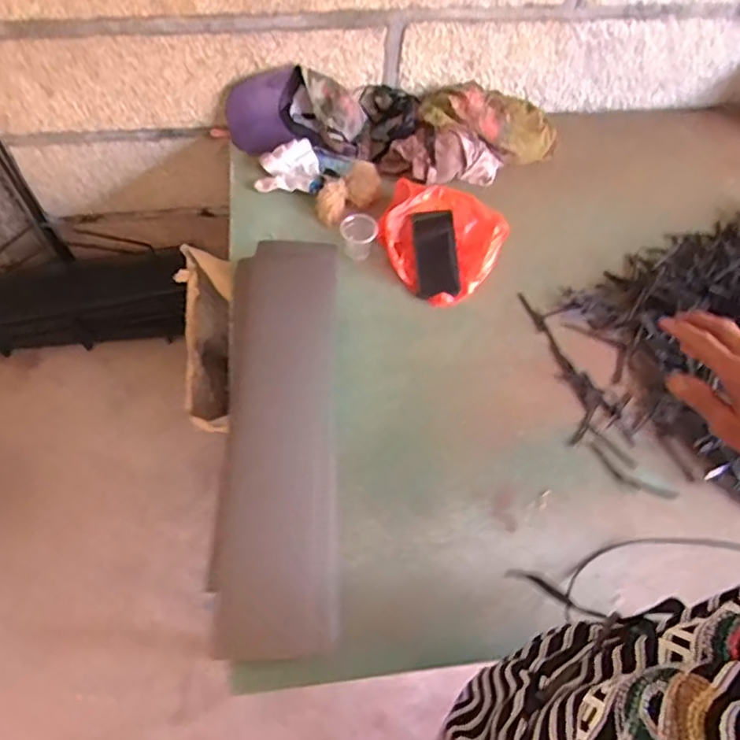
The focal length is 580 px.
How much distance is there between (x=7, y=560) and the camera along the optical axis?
4.203ft

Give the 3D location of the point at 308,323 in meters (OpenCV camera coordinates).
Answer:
(-0.098, -0.075, 0.932)

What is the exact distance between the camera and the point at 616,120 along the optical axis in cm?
121.0

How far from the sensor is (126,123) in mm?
1139

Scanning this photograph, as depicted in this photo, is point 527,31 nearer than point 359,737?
Yes

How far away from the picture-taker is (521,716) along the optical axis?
1.362ft

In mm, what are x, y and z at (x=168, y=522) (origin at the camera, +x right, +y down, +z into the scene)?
(-451, 340, 1302)

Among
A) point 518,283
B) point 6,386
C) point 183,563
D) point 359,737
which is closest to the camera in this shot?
point 518,283

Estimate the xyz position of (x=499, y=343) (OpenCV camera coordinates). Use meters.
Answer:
(0.217, -0.044, 0.979)

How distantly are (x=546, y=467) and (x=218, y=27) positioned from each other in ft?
2.998

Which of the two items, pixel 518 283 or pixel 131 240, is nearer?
pixel 518 283

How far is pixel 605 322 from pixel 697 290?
0.157 metres

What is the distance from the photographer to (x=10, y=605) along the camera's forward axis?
1241 mm

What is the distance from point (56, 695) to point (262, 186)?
1079 millimetres

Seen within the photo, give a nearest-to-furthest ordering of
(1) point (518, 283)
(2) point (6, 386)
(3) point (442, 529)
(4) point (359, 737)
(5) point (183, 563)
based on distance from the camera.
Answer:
(3) point (442, 529), (1) point (518, 283), (4) point (359, 737), (5) point (183, 563), (2) point (6, 386)

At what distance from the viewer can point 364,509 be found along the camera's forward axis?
2.673 ft

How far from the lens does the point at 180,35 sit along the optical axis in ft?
3.318

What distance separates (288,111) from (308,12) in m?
0.177

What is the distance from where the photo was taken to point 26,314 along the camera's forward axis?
1.417 metres

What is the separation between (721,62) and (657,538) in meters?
0.901

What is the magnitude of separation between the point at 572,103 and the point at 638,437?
2.287ft

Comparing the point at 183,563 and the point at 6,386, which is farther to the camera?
the point at 6,386

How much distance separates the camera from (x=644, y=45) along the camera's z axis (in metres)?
1.065
